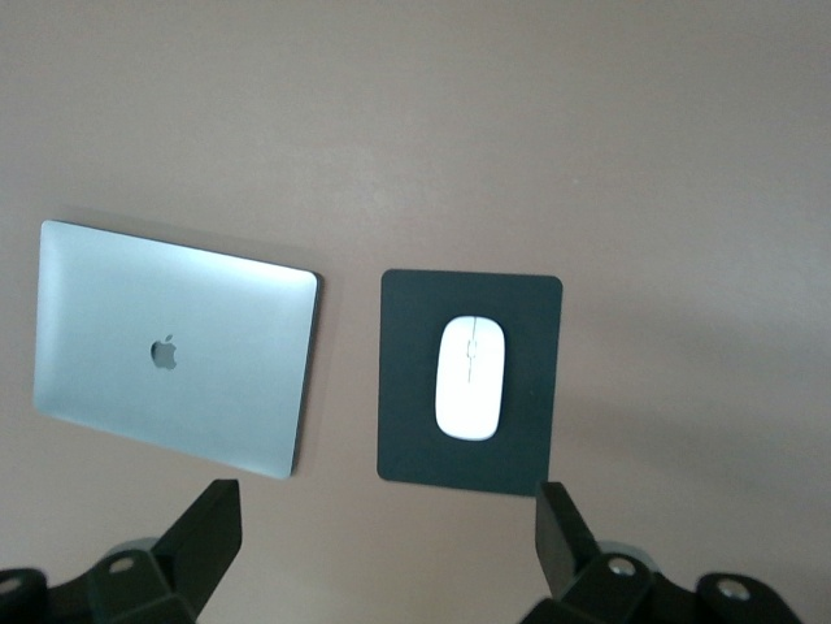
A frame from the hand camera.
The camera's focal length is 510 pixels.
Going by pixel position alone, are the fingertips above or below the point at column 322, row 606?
above
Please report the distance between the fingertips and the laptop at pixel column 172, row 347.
16.4 inches
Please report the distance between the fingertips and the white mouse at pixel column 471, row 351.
11.2 inches
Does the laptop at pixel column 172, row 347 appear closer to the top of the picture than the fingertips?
yes
